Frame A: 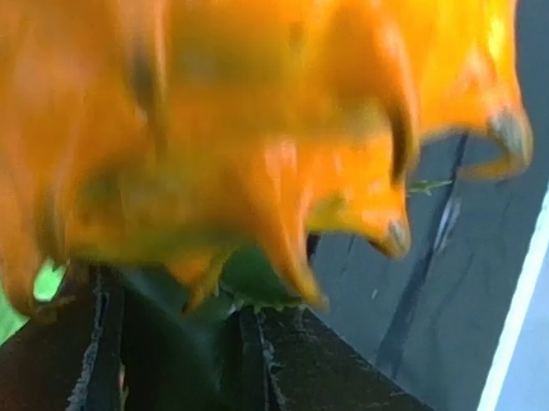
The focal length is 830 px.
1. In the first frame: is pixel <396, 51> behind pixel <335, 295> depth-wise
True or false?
False
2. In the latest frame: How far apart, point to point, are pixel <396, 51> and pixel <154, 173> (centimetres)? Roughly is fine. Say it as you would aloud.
Three centimetres
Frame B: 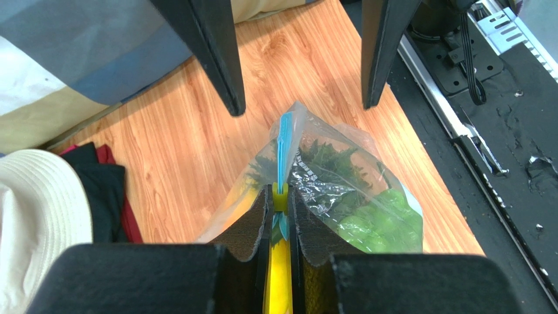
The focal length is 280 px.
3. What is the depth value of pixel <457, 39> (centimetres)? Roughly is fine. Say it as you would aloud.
Thirty-five centimetres
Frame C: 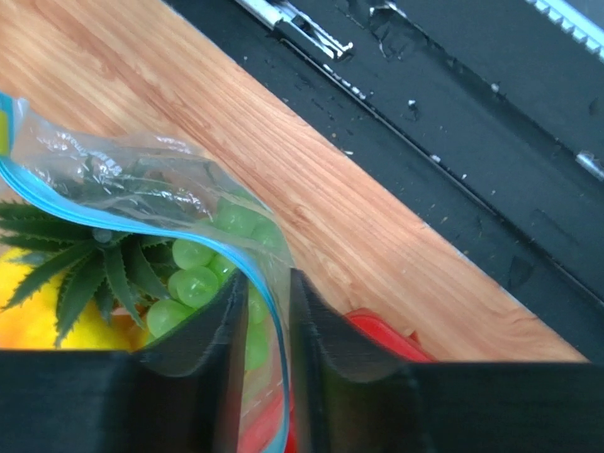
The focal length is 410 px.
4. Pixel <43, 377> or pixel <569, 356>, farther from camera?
Pixel <569, 356>
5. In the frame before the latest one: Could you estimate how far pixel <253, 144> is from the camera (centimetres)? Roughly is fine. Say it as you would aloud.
Forty centimetres
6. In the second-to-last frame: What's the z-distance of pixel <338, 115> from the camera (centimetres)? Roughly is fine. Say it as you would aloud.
Thirty-eight centimetres
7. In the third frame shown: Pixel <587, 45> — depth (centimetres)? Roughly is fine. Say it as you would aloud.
Twenty-nine centimetres
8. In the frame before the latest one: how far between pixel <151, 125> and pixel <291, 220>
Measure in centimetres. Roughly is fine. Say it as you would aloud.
Forty-one centimetres
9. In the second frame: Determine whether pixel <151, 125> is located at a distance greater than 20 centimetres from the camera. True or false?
True
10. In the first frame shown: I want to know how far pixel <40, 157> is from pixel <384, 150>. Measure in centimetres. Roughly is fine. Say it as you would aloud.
Four centimetres
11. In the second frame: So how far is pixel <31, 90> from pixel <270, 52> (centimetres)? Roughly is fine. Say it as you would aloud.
Thirty-two centimetres
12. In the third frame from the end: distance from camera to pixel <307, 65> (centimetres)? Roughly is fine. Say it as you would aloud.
Eight centimetres
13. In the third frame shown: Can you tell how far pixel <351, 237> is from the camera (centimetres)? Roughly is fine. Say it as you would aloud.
Thirty-three centimetres
